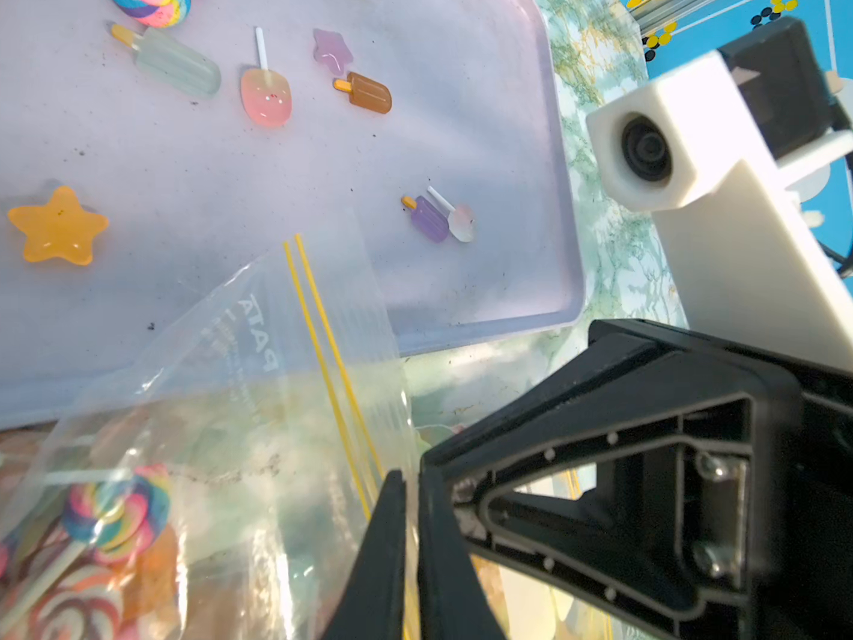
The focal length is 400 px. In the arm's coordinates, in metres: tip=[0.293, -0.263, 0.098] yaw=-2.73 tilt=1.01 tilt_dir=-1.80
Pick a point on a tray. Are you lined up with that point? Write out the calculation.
Tray: pixel (7, 89)
Where the gripper would land if lowered vertically: (247, 448)
Offset right in the image ≈ -0.088 m
Offset up in the image ≈ 0.103 m
Image right, in the arm's axes = (cos(yaw), sin(yaw)) = (cos(-2.73), sin(-2.73)) = (-0.916, -0.400)
Image up, in the arm's axes = (-sin(yaw), cos(yaw)) = (0.400, -0.916)
Move = offset right · image right + offset up · image up = -0.088 · (-0.916, -0.400) + 0.103 · (0.400, -0.916) = (0.122, -0.059) m
Goal = tip + move = (0.293, -0.263) + (0.122, -0.059) = (0.415, -0.322) m
Length of the move = √(0.122² + (-0.059)²) = 0.136 m
Lined up (within 0.02 m)? 0.136 ≥ 0.02, so no
